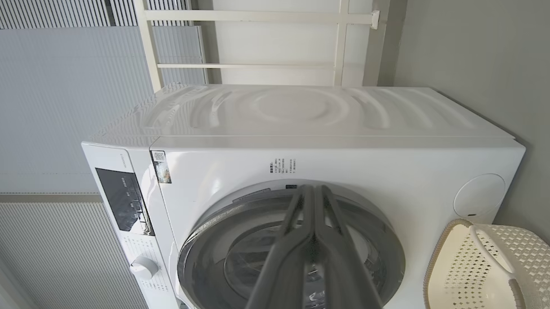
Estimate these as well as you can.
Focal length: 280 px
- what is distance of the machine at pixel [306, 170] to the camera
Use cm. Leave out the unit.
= 47.8
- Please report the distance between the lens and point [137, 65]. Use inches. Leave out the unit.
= 50.7
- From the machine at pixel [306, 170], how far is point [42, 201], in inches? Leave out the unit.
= 73.3
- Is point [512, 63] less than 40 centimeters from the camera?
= no
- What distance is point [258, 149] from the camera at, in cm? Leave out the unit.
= 46.7
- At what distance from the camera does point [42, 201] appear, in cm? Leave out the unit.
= 169.5
